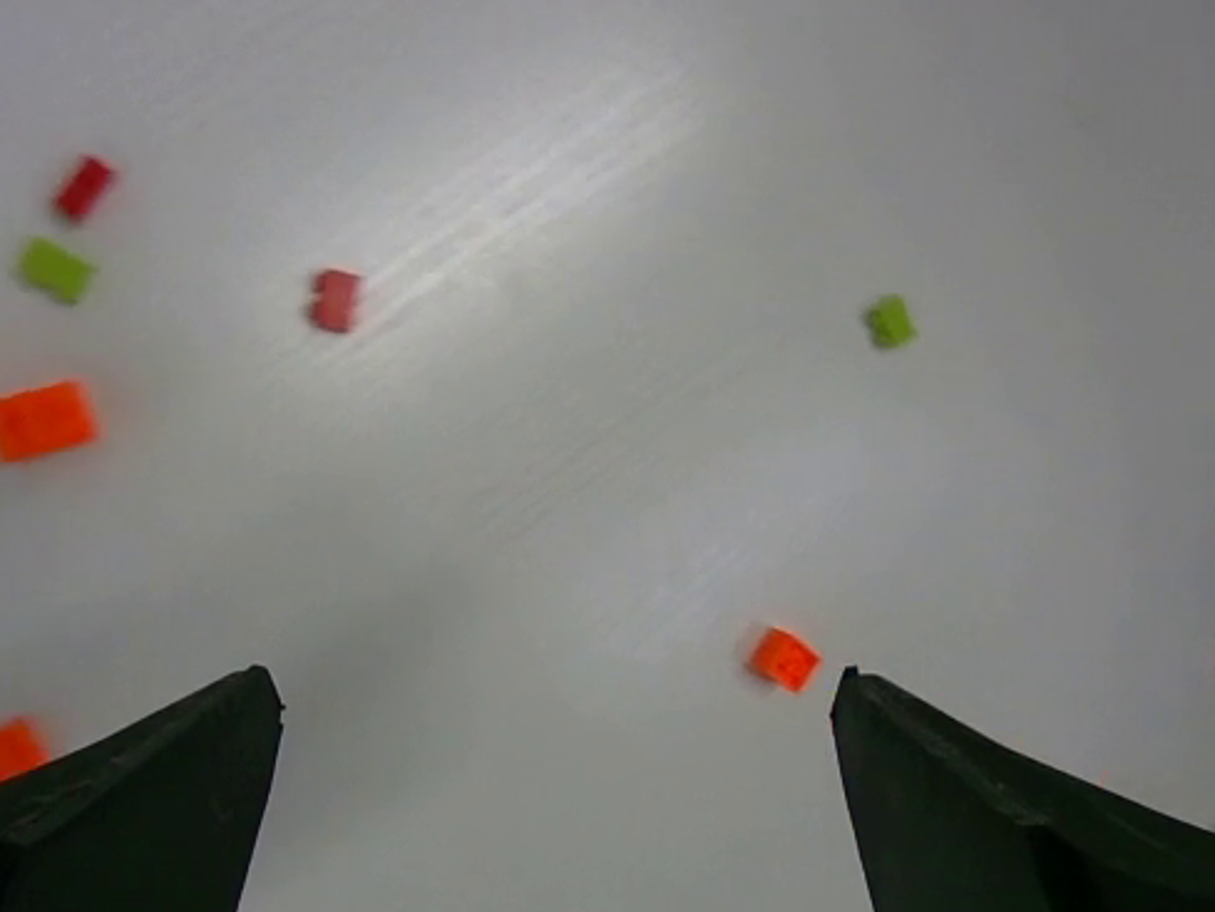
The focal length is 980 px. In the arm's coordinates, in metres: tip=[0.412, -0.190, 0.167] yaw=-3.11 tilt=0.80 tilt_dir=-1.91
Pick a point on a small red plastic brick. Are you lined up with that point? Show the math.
Small red plastic brick: at (85, 185)
Going straight down, the gripper lands at: (389, 569)
Gap right in the image ≈ -0.075 m
Gap up in the image ≈ 0.102 m
Image right, in the arm's axes = (cos(yaw), sin(yaw)) = (cos(-3.11), sin(-3.11)) = (-1.000, -0.032)
Image up, in the arm's axes = (-sin(yaw), cos(yaw)) = (0.032, -1.000)
Move = gap right × image right + gap up × image up = -0.075 × (-1.000, -0.032) + 0.102 × (0.032, -1.000) = (0.078, -0.100) m
Goal = tip + move = (0.412, -0.190) + (0.078, -0.100) = (0.490, -0.290) m
Length of the move = √(0.078² + (-0.100)²) = 0.127 m
Lined up (within 0.02 m)? 0.127 ≥ 0.02, so no
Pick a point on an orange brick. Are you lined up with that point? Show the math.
Orange brick: at (8, 751)
Going straight down, the gripper lands at: (389, 569)
Gap right in the image ≈ -0.105 m
Gap up in the image ≈ -0.044 m
Image right, in the arm's axes = (cos(yaw), sin(yaw)) = (cos(-3.11), sin(-3.11)) = (-1.000, -0.032)
Image up, in the arm's axes = (-sin(yaw), cos(yaw)) = (0.032, -1.000)
Move = gap right × image right + gap up × image up = -0.105 × (-1.000, -0.032) + (-0.044) × (0.032, -1.000) = (0.104, 0.047) m
Goal = tip + move = (0.412, -0.190) + (0.104, 0.047) = (0.516, -0.143) m
Length of the move = √(0.104² + 0.047²) = 0.114 m
Lined up (within 0.02 m)? 0.114 ≥ 0.02, so no
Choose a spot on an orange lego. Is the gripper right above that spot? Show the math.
Orange lego: at (31, 423)
Going straight down, the gripper lands at: (389, 569)
Gap right in the image ≈ -0.092 m
Gap up in the image ≈ 0.044 m
Image right, in the arm's axes = (cos(yaw), sin(yaw)) = (cos(-3.11), sin(-3.11)) = (-1.000, -0.032)
Image up, in the arm's axes = (-sin(yaw), cos(yaw)) = (0.032, -1.000)
Move = gap right × image right + gap up × image up = -0.092 × (-1.000, -0.032) + 0.044 × (0.032, -1.000) = (0.093, -0.041) m
Goal = tip + move = (0.412, -0.190) + (0.093, -0.041) = (0.505, -0.231) m
Length of the move = √(0.093² + (-0.041)²) = 0.102 m
Lined up (within 0.02 m)? 0.102 ≥ 0.02, so no
